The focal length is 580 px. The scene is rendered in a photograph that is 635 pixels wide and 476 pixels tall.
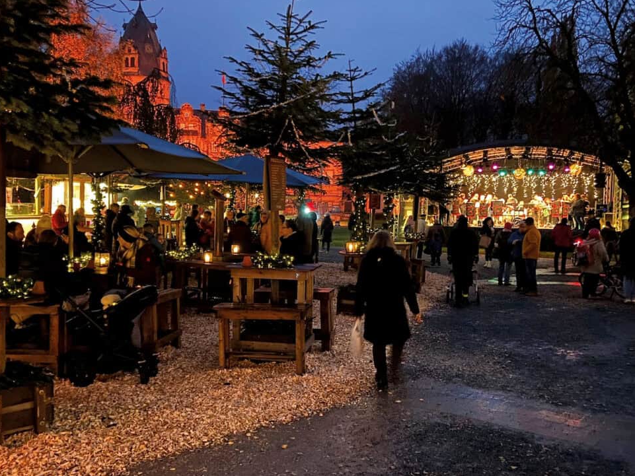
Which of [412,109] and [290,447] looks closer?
[290,447]

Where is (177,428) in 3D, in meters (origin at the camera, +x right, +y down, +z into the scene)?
(-1.15, 1.57, 4.73)

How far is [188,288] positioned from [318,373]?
15.4 ft

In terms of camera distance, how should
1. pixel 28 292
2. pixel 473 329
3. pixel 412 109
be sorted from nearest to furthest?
pixel 28 292, pixel 473 329, pixel 412 109

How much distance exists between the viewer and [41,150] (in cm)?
455

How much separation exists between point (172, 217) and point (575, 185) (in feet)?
64.7

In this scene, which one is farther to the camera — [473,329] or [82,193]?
[82,193]

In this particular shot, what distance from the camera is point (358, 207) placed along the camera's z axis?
635 inches

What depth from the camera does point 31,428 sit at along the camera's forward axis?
4.42m

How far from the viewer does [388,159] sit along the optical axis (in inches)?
610

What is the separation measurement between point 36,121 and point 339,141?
31.0ft

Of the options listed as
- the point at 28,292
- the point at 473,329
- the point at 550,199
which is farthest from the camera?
the point at 550,199

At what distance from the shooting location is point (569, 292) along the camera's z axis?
13.6 m

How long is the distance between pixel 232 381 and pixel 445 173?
17226 mm

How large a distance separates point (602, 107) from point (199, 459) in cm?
1936

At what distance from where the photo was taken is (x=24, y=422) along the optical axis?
4375 mm

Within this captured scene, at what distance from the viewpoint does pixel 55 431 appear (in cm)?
452

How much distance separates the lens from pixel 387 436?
4717mm

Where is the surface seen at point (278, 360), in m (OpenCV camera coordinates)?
(-0.44, 1.39, 6.53)

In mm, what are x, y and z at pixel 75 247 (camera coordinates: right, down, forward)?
(-4154, 158, 9830)

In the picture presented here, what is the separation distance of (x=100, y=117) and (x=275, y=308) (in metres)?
2.66

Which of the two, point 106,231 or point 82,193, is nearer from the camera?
point 106,231

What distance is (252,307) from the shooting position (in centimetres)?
631
